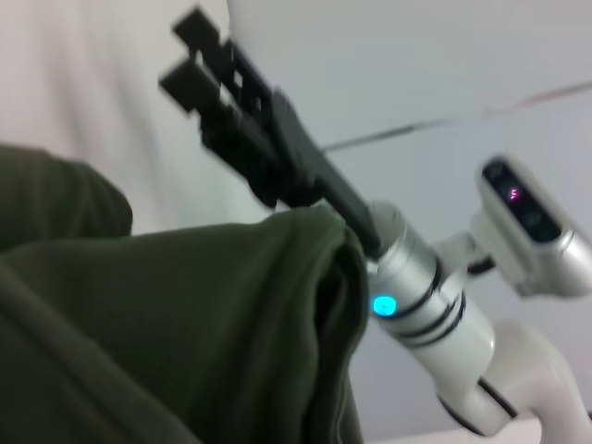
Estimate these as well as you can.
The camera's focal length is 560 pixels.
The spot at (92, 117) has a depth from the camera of 32.9 cm.
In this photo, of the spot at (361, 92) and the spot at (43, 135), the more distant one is the spot at (361, 92).
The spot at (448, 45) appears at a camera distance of 65.8 cm.
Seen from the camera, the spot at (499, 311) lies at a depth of 66.5 cm.
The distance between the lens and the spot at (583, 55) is 63.1 cm.
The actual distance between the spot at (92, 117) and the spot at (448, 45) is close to 46.8 cm.
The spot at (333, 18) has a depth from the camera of 68.3 cm.
